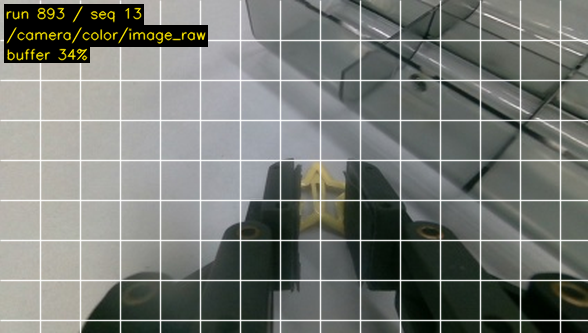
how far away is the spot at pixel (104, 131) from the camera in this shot 14 centimetres, roughly.
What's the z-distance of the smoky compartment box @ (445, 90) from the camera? Somewhere near 8 centimetres.
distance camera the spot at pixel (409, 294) Looks like 7 centimetres.
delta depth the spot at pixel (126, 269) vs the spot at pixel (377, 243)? 3 centimetres.
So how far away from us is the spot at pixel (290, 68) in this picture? Around 15 centimetres.
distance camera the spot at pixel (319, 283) Depth: 10 centimetres.
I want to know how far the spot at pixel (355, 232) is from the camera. I'd say 8 centimetres.
